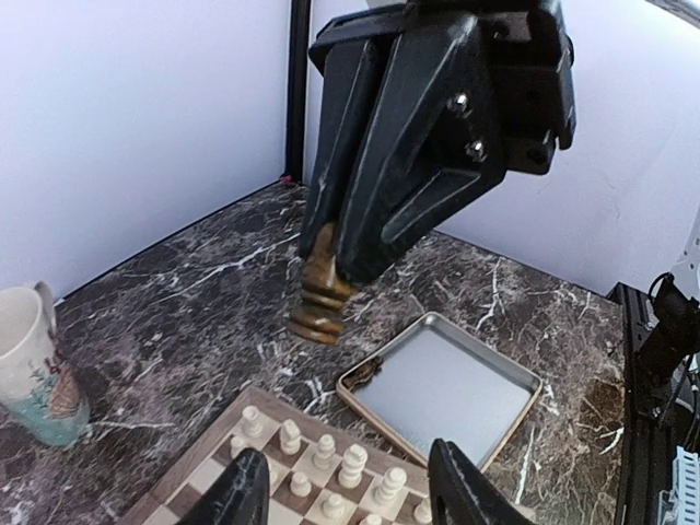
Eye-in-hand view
Tell me the end-effector-frame translation to the board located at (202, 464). Use cm.
About 11.6 cm left, 17.0 cm down and 11.2 cm forward.
Operator question: is the mug to the gripper's left in this view? Write 1 for yes and 0 for no.
1
